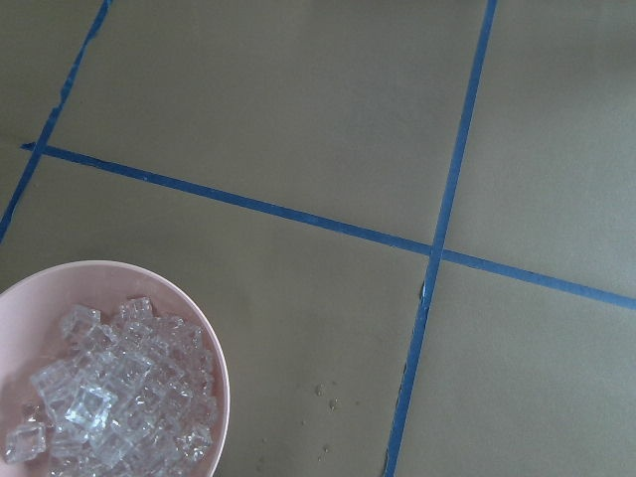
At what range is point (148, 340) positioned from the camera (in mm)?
375

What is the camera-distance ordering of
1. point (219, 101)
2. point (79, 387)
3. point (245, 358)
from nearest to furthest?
point (79, 387) < point (245, 358) < point (219, 101)

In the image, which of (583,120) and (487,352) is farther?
(583,120)

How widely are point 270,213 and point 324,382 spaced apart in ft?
0.535

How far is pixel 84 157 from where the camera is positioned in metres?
0.454

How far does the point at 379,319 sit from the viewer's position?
417 millimetres

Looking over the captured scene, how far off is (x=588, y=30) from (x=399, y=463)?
47.8 centimetres

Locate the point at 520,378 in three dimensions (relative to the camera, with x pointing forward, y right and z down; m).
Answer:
(0.405, 0.177, 0.125)

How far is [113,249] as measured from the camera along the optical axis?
1.417ft

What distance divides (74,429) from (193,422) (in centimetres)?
8.7

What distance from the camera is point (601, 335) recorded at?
1.358 ft

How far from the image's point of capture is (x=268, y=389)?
1.320 feet

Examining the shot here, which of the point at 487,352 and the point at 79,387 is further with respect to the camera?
the point at 487,352

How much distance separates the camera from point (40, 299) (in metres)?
0.350

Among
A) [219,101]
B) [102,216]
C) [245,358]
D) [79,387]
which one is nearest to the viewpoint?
[79,387]

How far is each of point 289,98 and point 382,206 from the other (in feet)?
0.479

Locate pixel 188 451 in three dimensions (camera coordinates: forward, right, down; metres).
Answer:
(0.347, -0.099, 0.162)

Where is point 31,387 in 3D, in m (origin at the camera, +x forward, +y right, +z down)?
(0.368, -0.231, 0.121)

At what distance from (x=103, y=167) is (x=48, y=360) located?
0.610 ft

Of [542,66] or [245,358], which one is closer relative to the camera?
[245,358]

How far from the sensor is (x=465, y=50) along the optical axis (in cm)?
48.3

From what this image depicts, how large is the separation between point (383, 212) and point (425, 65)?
0.549ft

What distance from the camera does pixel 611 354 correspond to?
41.0cm
